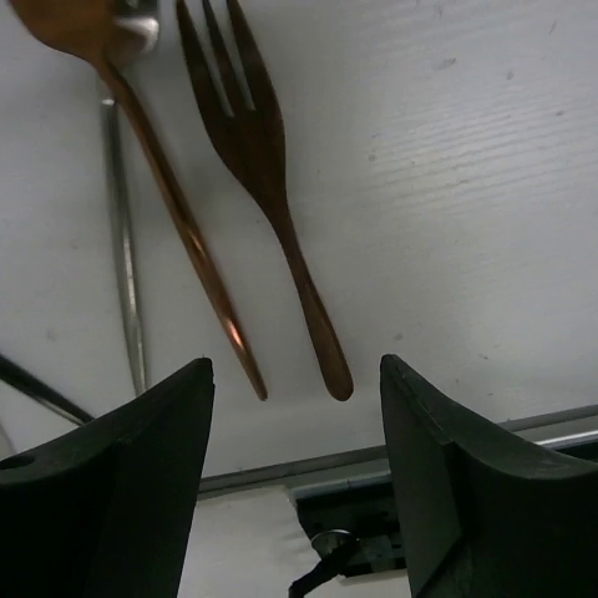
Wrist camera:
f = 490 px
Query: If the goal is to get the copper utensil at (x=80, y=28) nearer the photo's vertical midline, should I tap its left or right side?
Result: Left
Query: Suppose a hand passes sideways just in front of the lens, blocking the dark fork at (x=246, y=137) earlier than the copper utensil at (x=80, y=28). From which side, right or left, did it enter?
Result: Right
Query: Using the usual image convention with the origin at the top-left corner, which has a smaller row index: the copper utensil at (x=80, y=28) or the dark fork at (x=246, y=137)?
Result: The copper utensil
